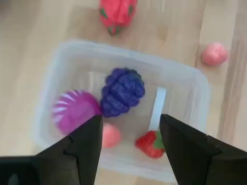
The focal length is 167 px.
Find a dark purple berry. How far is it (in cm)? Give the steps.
Position in the image: (123, 92)
Endpoints: (122, 68), (122, 113)
Apparent span = 113 − 68 = 45 px
Real span ≈ 5.2 cm
Distance from the camera = focal length × real span ÷ apparent span = 167 × 5.2 ÷ 45 = 19.3 cm
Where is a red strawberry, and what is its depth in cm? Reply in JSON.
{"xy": [150, 145], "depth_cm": 19.0}
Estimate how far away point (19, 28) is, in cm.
23.3
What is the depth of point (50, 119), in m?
0.192
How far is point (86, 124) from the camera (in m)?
0.089
